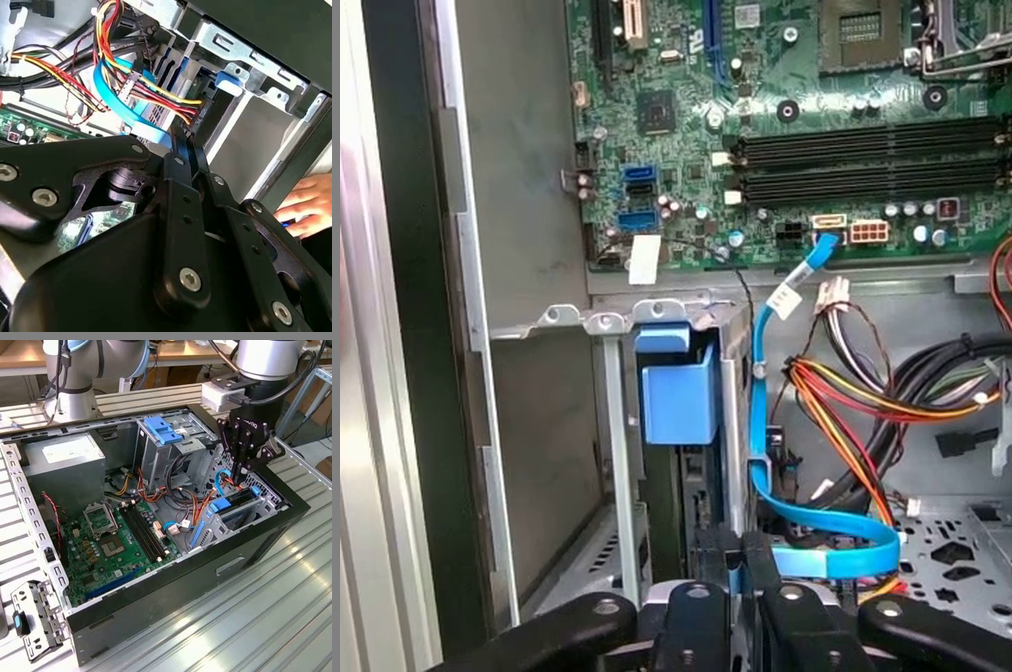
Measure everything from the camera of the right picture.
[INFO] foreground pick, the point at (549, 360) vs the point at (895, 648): point at (895, 648)
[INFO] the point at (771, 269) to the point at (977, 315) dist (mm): 116
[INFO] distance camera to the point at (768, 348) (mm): 321
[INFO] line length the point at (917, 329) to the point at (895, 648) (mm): 236
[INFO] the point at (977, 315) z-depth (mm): 299
